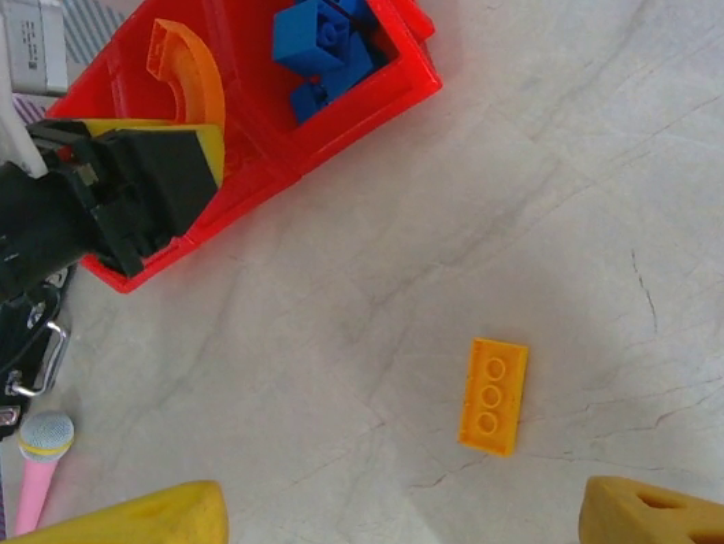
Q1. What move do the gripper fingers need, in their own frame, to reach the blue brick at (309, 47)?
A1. left 0.055 m / up 0.070 m / forward 0.301 m

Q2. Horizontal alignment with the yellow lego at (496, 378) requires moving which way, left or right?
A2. right

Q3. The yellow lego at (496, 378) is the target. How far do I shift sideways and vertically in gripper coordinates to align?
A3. right 0.057 m / down 0.102 m

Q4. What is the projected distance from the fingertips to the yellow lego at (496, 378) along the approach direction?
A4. approximately 0.192 m

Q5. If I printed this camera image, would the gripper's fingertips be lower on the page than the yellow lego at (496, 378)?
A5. yes

